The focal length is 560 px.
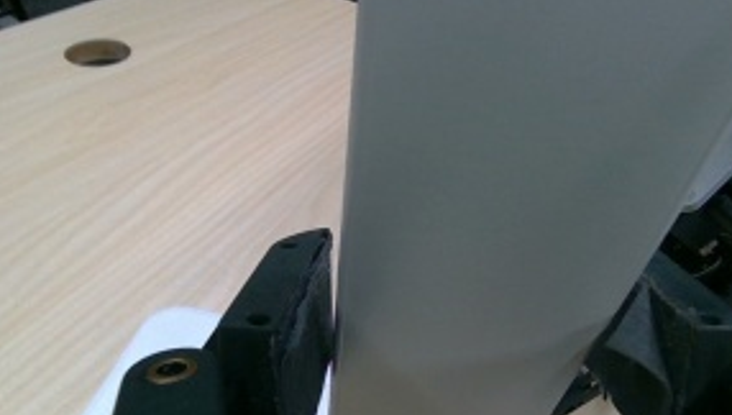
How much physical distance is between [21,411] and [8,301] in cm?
6.5

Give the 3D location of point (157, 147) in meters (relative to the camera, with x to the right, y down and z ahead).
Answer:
(-0.138, -0.039, 0.386)

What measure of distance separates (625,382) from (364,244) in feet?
0.14

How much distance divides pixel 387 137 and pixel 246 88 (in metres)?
0.41

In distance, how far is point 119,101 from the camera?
42.4 centimetres

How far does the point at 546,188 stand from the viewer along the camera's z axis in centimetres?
6.3

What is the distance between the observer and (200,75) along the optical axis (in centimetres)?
46.1

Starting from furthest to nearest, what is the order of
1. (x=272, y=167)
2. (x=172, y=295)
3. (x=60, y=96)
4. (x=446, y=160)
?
(x=60, y=96), (x=272, y=167), (x=172, y=295), (x=446, y=160)

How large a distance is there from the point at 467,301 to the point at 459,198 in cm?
1.7

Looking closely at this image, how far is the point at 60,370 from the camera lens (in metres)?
0.26

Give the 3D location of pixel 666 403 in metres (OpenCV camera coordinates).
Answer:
(0.041, 0.027, 0.071)

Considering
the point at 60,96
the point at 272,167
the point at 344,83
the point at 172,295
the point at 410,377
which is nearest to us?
the point at 410,377

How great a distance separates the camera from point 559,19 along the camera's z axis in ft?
0.17

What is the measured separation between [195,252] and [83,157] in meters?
0.12

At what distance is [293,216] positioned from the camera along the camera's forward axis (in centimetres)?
34.5

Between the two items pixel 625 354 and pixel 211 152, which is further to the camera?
pixel 211 152

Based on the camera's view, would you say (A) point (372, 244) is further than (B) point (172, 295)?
No

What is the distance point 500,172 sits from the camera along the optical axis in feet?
0.21

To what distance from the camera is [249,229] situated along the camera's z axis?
0.33 metres

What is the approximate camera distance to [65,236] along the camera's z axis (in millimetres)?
318

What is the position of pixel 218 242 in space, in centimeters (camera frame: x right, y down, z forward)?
(-8.3, 2.0, 32.5)

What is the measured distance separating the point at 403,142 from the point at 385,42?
1.1cm

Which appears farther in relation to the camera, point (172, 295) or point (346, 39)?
point (346, 39)
